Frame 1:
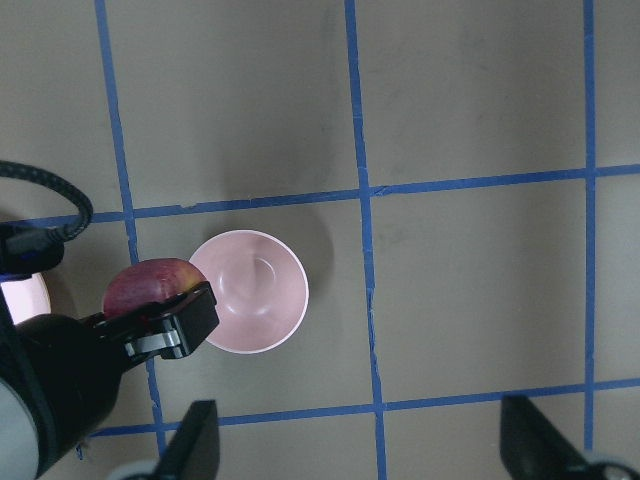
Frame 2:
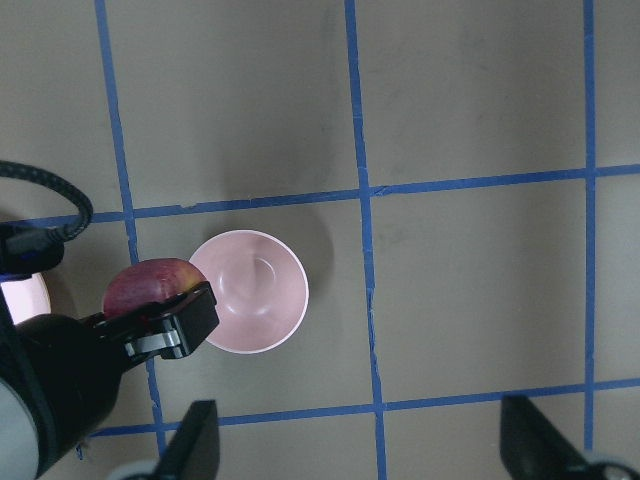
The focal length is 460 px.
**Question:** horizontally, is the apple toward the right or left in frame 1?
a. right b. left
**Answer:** b.

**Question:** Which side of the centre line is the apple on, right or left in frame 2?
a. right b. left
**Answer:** b.

